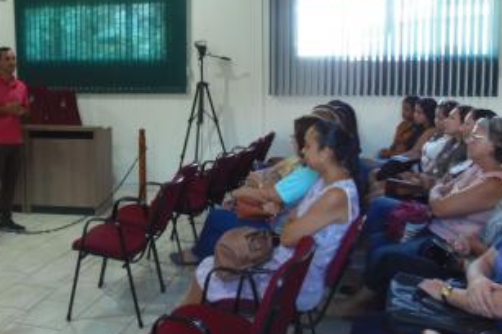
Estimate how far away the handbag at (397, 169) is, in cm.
456.6
